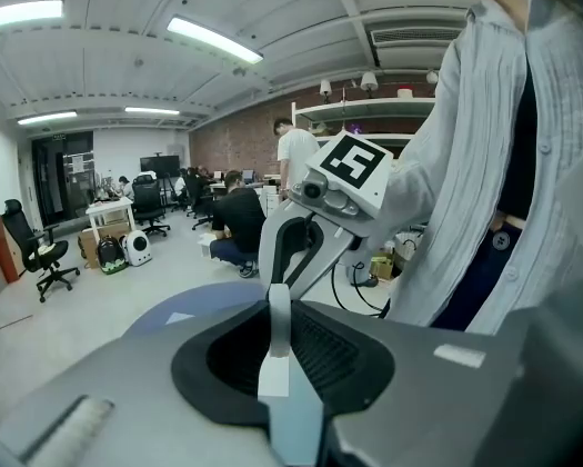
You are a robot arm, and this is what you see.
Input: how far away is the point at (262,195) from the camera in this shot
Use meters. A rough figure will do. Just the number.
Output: 2.8
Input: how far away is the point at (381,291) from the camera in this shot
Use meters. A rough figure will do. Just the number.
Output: 1.4
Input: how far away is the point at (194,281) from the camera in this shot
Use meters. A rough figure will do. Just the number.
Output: 1.5
